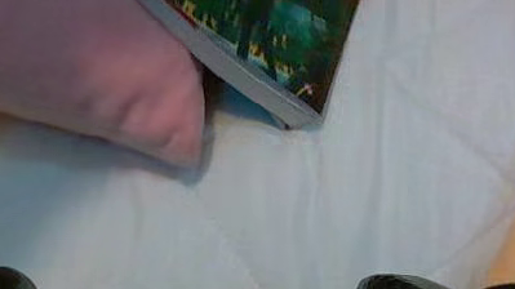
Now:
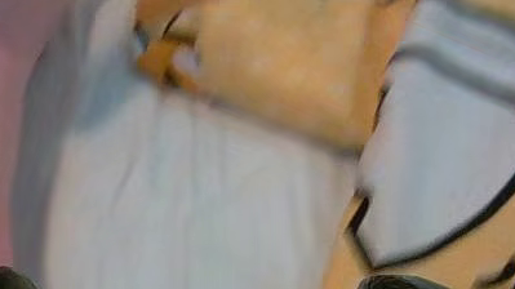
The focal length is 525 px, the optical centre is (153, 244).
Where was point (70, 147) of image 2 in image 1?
out of view
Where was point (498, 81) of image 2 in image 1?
out of view
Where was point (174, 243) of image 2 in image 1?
[369, 71]
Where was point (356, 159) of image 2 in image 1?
out of view
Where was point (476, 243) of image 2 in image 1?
out of view
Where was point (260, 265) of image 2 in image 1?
[476, 104]
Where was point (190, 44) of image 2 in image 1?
out of view
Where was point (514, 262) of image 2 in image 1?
out of view
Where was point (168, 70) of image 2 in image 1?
out of view
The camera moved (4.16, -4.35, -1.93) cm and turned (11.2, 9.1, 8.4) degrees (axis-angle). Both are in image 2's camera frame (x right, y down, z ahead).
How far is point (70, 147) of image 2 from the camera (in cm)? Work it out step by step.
Match in image 1: out of view, so can't triangulate
Depth by eye ≈ 36.9 cm
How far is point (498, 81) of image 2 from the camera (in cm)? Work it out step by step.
Match in image 1: out of view, so can't triangulate
Depth by eye ≈ 25.3 cm
